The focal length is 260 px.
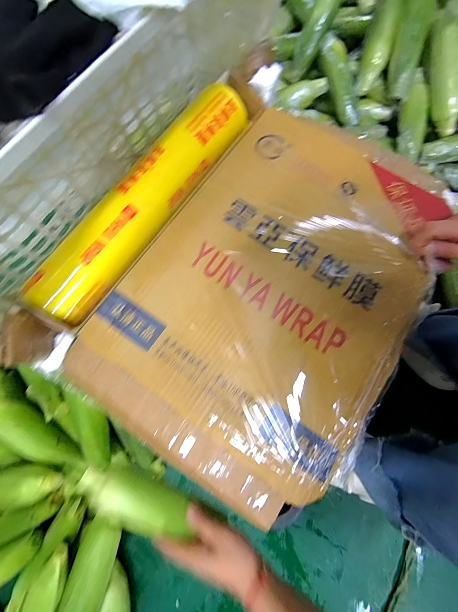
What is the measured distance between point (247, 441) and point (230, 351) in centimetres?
9.5

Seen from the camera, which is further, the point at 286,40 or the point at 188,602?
the point at 286,40

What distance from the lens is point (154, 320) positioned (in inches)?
12.56

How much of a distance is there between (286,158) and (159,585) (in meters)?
0.759

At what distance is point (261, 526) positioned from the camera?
27.9 cm

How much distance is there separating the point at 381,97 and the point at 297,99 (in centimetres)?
20.1

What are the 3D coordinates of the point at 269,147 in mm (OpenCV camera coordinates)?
(61, -232, 363)

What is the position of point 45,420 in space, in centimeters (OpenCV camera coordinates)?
(-33.0, 20.4, 50.9)

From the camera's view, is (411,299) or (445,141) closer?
(411,299)

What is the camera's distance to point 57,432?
509 mm

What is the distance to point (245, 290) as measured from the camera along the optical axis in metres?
0.321

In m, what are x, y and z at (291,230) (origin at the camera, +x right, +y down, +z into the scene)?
(0.084, -0.102, 0.335)

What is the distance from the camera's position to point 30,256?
38.4 cm

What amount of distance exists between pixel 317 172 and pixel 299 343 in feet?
0.791

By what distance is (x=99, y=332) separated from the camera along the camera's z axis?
0.317m

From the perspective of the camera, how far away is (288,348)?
1.010ft

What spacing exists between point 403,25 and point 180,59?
0.480 metres

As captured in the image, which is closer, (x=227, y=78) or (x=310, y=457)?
(x=310, y=457)

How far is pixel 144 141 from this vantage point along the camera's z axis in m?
0.437

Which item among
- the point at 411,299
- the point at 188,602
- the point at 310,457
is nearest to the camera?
the point at 310,457

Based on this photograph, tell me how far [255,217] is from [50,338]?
30.1 cm

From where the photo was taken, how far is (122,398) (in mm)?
305

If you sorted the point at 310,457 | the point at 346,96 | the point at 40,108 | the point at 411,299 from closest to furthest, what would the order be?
1. the point at 40,108
2. the point at 310,457
3. the point at 411,299
4. the point at 346,96
